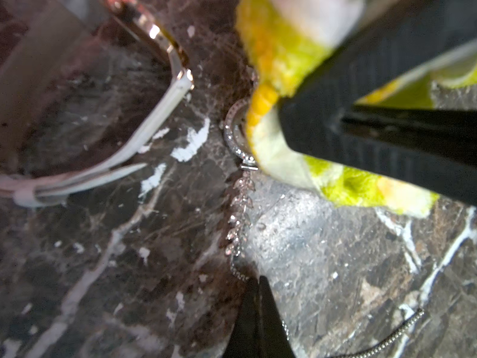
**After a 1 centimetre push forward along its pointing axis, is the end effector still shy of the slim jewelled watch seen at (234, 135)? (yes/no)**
Yes.

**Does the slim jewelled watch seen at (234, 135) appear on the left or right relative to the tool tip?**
left

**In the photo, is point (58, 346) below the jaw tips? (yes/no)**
Yes.

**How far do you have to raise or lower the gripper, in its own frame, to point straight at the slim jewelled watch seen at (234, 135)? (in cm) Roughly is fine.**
6 up

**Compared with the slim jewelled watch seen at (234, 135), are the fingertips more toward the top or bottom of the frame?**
Bottom.

